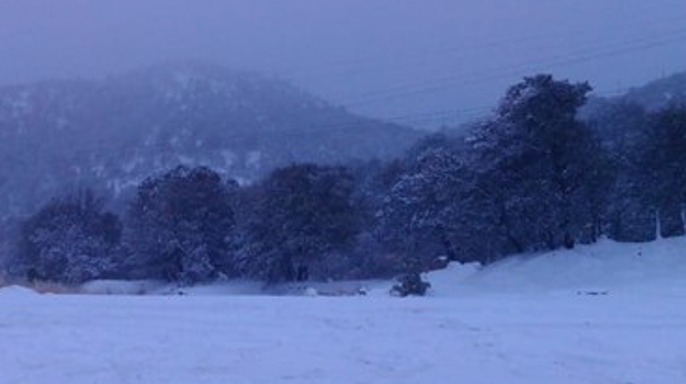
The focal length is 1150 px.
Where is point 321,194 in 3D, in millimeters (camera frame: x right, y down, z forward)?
(-882, 113, 46911)

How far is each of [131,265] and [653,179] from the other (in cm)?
2455

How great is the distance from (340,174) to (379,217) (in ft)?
13.4

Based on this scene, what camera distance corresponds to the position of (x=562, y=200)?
39.0 meters

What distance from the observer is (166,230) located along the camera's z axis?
168 ft

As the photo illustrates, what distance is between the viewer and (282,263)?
48.2m

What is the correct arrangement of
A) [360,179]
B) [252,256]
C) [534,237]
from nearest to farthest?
[534,237] < [252,256] < [360,179]

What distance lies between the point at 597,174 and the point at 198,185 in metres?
19.8

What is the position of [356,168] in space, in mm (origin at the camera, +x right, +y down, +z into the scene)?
(814, -1377, 67676)

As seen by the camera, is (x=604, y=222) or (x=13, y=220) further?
(x=13, y=220)

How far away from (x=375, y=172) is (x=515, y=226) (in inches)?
853

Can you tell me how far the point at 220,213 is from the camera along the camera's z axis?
5237cm

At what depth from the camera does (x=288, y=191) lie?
1850 inches

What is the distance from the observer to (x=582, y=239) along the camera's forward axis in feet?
139

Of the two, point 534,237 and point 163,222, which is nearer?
point 534,237

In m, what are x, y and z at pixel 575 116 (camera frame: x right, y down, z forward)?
(7.68, -2.51, 38.38)

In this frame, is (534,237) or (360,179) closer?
(534,237)

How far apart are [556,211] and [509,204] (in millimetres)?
1588

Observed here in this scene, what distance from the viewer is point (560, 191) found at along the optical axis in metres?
39.1

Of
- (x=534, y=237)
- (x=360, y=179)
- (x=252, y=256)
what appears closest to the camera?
(x=534, y=237)

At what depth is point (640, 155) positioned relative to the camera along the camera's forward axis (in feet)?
127

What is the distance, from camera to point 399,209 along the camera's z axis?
48947 millimetres

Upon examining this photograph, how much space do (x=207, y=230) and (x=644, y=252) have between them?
75.5ft
